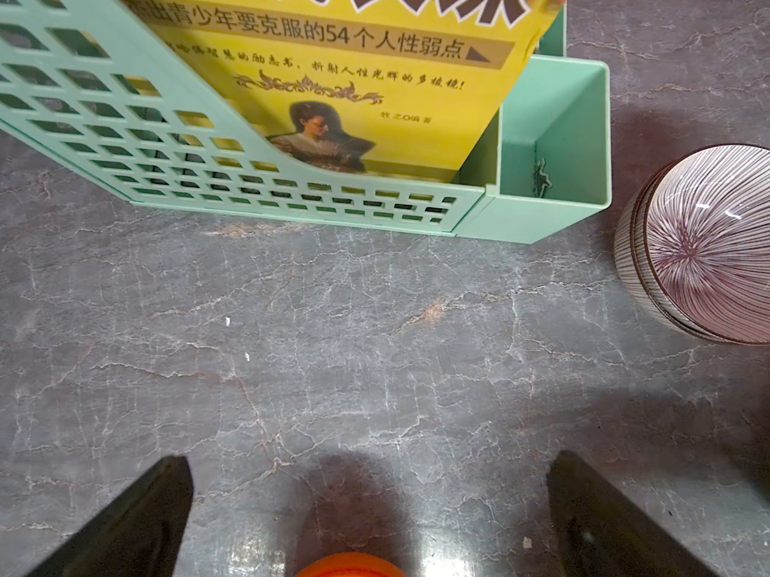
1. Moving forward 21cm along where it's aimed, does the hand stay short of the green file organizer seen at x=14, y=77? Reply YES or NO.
NO
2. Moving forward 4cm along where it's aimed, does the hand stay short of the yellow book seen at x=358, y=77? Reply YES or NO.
YES
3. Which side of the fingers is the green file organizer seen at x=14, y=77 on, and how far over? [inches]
left by 5.5
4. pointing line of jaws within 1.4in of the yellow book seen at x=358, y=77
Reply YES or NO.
NO
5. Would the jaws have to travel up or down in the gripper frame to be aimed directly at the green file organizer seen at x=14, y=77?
up
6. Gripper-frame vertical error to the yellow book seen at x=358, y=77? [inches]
up by 3.2
